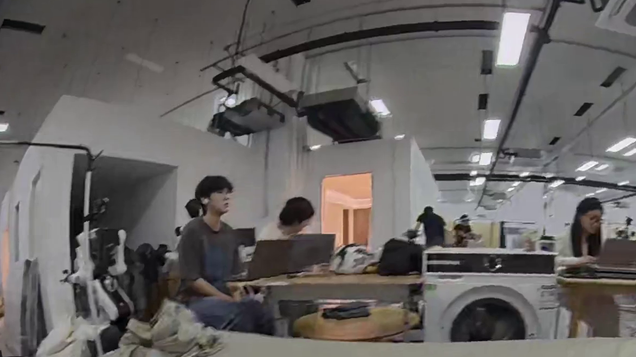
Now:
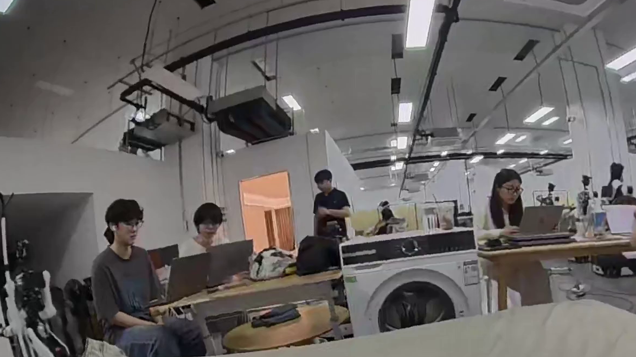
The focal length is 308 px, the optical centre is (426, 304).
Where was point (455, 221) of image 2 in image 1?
[538, 244]
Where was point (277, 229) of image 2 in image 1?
[353, 229]
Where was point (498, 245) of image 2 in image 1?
[577, 273]
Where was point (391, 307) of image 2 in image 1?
[463, 320]
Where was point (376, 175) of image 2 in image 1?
[455, 188]
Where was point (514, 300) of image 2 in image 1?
[582, 331]
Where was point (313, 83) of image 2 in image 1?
[403, 90]
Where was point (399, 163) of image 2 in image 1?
[480, 179]
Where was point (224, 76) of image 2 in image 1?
[316, 74]
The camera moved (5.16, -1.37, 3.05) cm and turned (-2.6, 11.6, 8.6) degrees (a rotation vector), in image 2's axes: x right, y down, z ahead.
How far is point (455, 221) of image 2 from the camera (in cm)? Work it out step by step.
In image 1: (538, 244)
Lens distortion: small
With the camera's turn undone = (538, 244) rotated by (2.6, -11.6, -8.6) degrees = (462, 222)
Parallax in x = 462 − 455 = 7 px, too small to triangulate
Depth by eye ≈ 142.6 cm
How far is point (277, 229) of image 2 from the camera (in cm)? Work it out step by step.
In image 1: (353, 229)
Lens distortion: too large to triangulate
Depth by eye ≈ 594.0 cm
